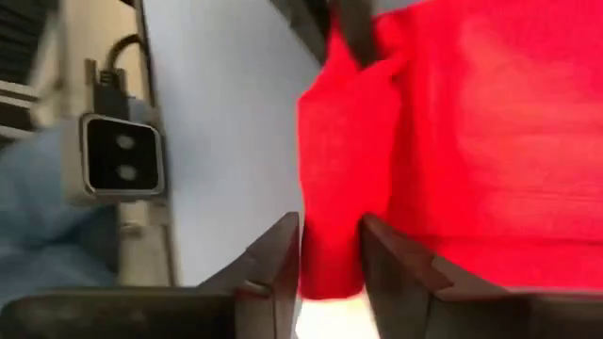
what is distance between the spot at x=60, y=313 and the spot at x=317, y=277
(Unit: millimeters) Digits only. 79
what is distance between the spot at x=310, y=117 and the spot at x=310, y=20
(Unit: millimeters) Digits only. 51
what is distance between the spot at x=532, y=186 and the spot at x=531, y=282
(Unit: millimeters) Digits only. 38
